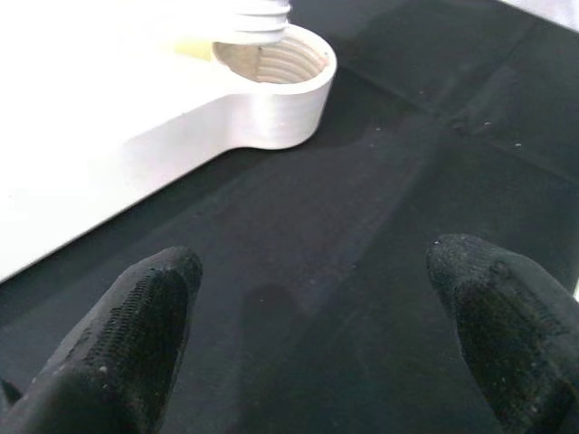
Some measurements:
**Question:** Please report the distance between the lens and the threaded corner socket at (276, 62). In mm, please. A rough figure will do.
**Answer:** 239

**Question:** Find which of the point at (380, 293) and the point at (451, 253) lies farther from the camera.
**Answer:** point at (380, 293)

**Question:** How far does the camera sit from the point at (387, 304) (mm)? A rough figure will do.
**Answer:** 183

**Question:** farther from camera: the point at (308, 408) or the point at (505, 253)?
**Answer:** point at (308, 408)

**Question:** I'd like the distance from the camera to the point at (462, 199). In mm, please. A rough figure will do.
**Answer:** 233

**Question:** How far back from the lens is the point at (287, 206) (mm)? A rough figure will do.
**Answer:** 214

**Question:** what's the real distance the point at (451, 253) to the point at (462, 199)
In mm, please. A rough figure will do.
**Answer:** 158

